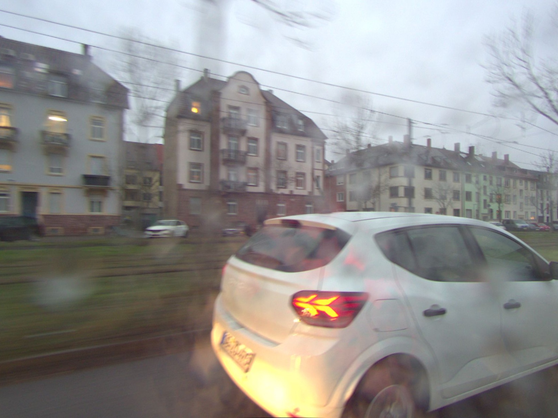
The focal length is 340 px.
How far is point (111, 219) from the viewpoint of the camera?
110ft

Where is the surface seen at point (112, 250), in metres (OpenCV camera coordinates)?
(-6.19, 1.51, 12.91)

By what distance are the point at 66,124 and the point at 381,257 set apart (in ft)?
120

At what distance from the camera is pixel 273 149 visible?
139 ft

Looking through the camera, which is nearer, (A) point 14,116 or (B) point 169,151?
(A) point 14,116

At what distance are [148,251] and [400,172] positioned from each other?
156ft

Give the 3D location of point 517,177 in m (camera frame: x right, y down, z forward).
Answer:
(50.16, -6.29, 71.29)

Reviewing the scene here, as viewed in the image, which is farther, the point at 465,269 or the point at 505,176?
the point at 505,176

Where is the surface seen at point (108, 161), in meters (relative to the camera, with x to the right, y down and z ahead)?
(-16.44, -4.43, 33.42)

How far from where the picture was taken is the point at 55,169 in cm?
3155

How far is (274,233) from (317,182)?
44.2 meters

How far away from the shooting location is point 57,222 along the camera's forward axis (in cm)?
3128

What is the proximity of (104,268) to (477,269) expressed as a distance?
8.48m

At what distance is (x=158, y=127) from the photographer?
602 inches

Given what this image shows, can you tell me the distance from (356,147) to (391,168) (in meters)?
35.9

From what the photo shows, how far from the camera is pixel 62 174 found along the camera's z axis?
31.6 metres

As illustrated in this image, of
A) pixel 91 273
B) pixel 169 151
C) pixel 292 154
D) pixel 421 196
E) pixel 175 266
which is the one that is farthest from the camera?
pixel 421 196

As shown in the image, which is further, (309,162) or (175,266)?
(309,162)

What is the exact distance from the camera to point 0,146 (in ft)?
97.0

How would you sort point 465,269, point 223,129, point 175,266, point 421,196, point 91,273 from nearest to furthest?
point 465,269, point 223,129, point 91,273, point 175,266, point 421,196

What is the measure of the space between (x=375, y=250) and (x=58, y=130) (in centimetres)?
4229

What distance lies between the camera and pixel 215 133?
210 inches

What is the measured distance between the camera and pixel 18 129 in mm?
30087
